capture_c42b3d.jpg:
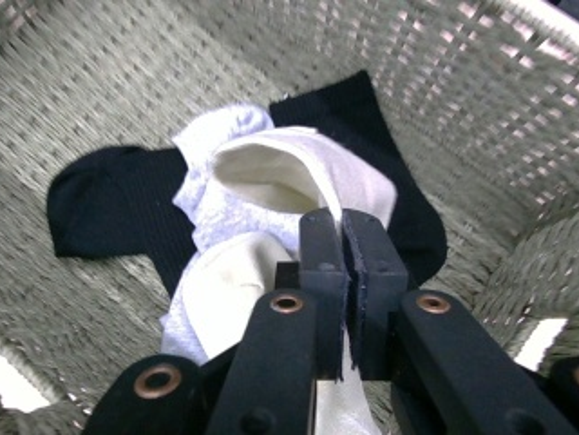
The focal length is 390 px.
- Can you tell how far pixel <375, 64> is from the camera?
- 0.253 m
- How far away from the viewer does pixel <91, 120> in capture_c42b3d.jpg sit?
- 0.278 m
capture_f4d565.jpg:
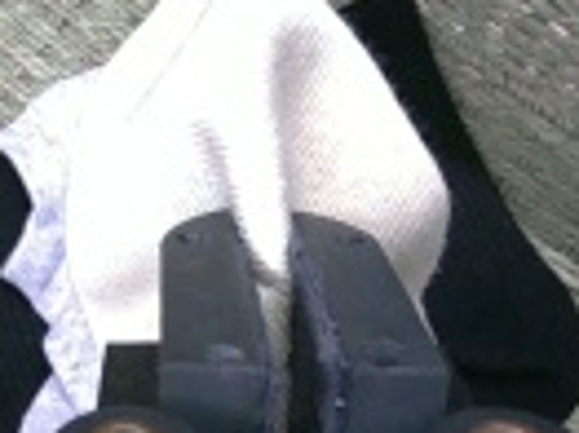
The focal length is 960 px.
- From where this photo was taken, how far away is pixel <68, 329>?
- 0.266 m
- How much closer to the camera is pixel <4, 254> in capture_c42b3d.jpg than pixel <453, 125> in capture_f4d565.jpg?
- 0.055 m
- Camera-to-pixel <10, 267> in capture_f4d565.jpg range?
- 0.274 m
